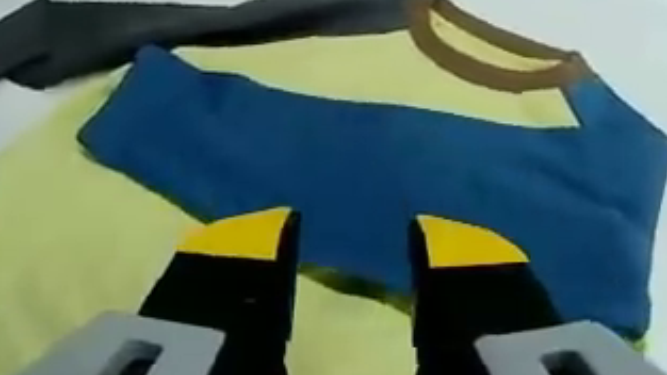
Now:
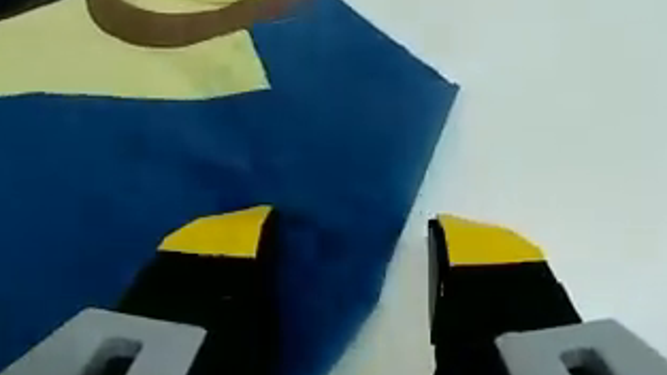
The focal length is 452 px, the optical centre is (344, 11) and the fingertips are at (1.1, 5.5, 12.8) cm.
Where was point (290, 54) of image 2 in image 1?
[590, 111]
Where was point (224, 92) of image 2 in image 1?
[553, 126]
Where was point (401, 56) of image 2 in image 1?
[645, 127]
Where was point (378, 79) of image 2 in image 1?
[634, 140]
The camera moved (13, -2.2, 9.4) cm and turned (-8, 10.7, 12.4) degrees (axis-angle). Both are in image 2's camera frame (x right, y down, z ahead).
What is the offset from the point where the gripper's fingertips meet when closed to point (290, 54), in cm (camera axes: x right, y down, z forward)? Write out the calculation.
Match in image 1: (590, 111)
Lens distortion: too large to triangulate
Depth ≈ 18.4 cm
Right of the camera = (x − centre x) × depth / focal length = (290 − 344) × 18.4 / 452 = -2.2 cm
Down from the camera = (y − centre y) × depth / focal length = (54 − 11) × 18.4 / 452 = 1.8 cm
From the fingertips = (right, down, depth) − fingertips = (-2.2, 1.8, 18.4) − (1.1, 5.5, 12.8) = (-3.3, -3.7, 5.6) cm
If I closed now, would that point be between the fingertips? no
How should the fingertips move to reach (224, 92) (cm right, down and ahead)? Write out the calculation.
Match in image 1: (553, 126)
Lens distortion: too large to triangulate
Depth ≈ 17.0 cm
Right of the camera ≈ -4.7 cm
Down from the camera ≈ 3.2 cm
From the fingertips = (right, down, depth) − fingertips = (-4.7, 3.2, 17.0) − (1.1, 5.5, 12.8) = (-5.8, -2.3, 4.2) cm
If I closed now, would that point be between the fingertips? no
